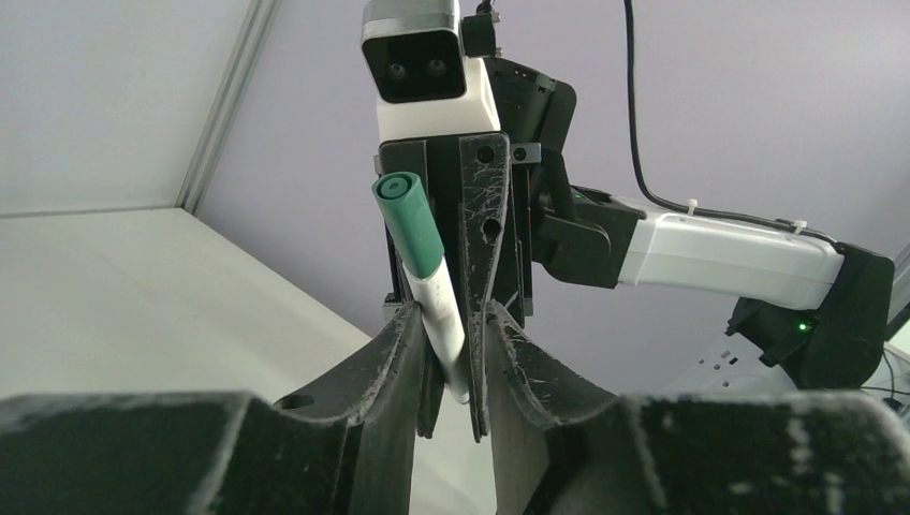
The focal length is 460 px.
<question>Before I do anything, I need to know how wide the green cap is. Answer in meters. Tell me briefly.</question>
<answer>0.012 m, roughly.</answer>
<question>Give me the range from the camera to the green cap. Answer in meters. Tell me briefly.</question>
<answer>Estimated at 0.114 m.</answer>
